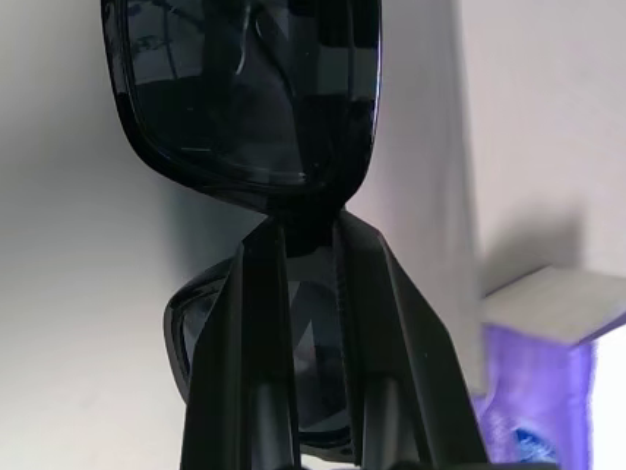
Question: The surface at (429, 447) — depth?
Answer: 7.6 centimeters

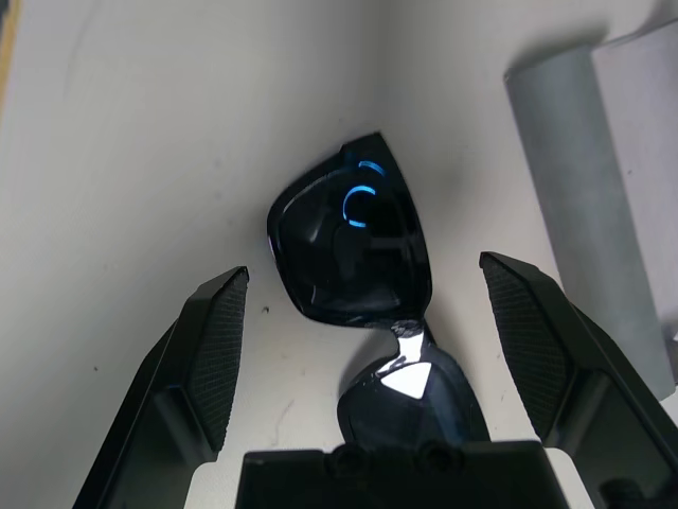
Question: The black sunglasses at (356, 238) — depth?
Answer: 16.2 centimeters

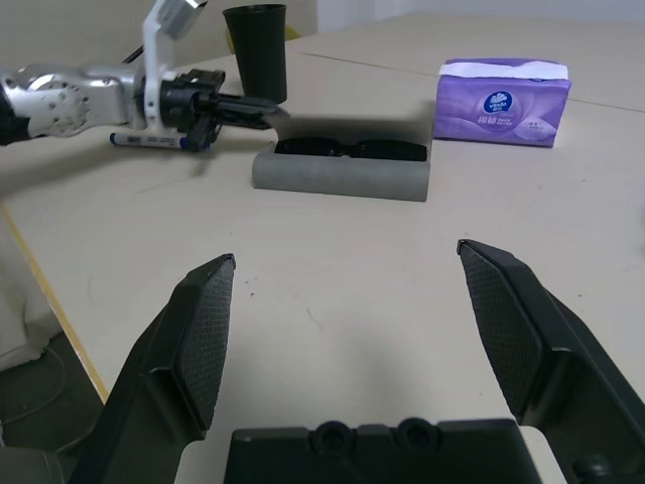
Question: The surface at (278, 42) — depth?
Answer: 50.4 centimeters

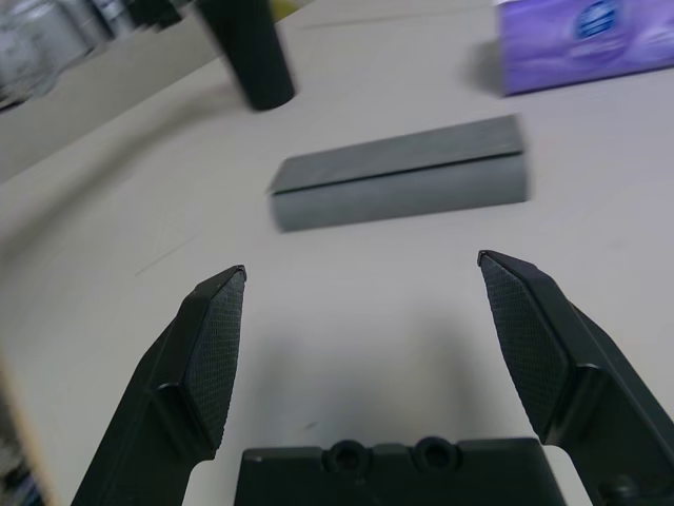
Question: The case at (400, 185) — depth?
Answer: 23.7 centimeters

